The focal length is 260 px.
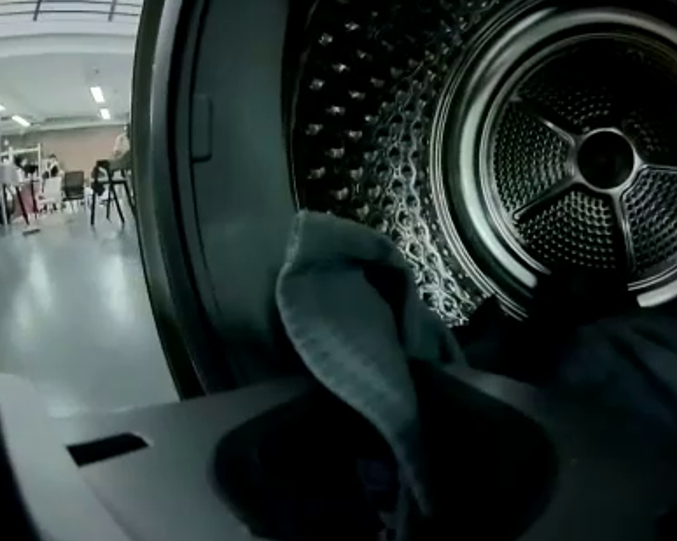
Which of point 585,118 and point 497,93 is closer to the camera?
point 585,118

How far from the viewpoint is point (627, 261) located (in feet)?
0.854

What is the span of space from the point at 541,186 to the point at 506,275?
0.168 m

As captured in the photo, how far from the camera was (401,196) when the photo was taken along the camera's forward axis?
40.0 cm

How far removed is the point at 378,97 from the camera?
0.308 metres

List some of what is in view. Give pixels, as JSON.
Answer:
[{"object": "dark blue-grey garment", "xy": [347, 310]}]

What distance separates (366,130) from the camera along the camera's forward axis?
0.320 metres

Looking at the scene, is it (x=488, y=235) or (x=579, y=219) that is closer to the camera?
(x=579, y=219)

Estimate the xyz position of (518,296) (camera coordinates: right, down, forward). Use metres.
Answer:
(0.309, 0.055, 0.393)

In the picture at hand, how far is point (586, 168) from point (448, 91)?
26.8 centimetres

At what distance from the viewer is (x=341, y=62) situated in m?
0.243

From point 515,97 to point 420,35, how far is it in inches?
7.83

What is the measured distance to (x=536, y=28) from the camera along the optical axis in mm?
232

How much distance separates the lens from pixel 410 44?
10.73 inches

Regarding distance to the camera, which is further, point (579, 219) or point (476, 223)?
point (476, 223)

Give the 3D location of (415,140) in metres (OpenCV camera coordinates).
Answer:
(0.122, -0.211, 0.382)

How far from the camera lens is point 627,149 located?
0.708ft

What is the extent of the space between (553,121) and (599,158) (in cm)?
9.5
